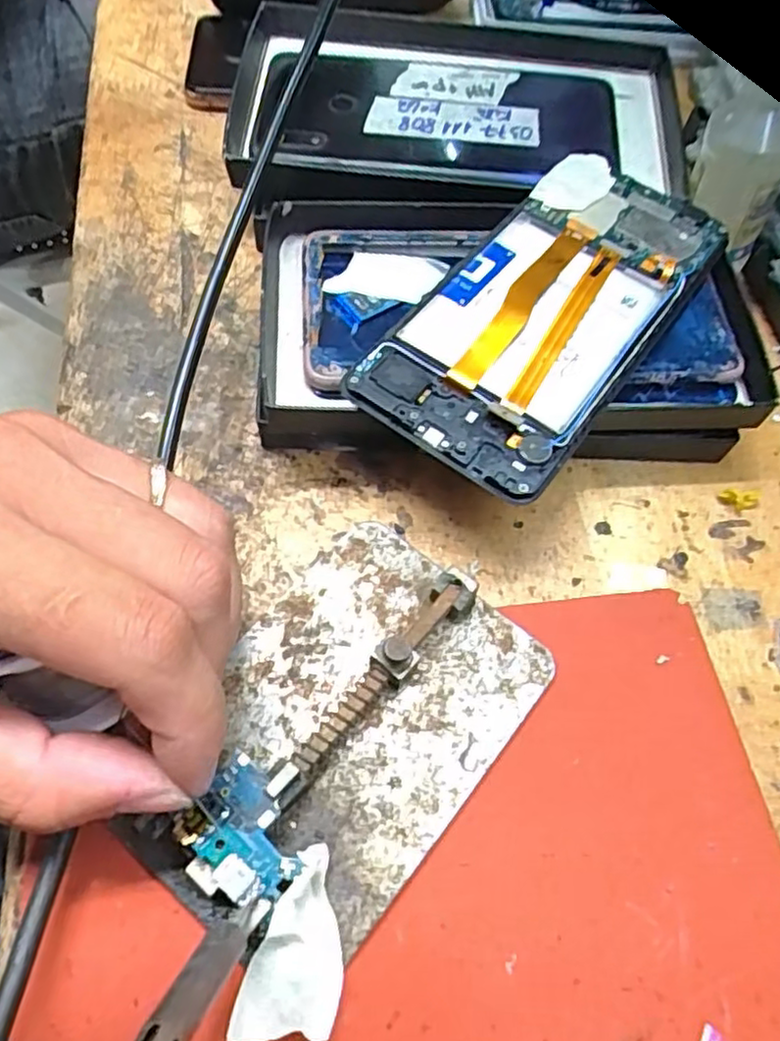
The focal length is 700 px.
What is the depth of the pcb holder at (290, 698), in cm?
20.0
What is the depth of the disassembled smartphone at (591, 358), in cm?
24.2
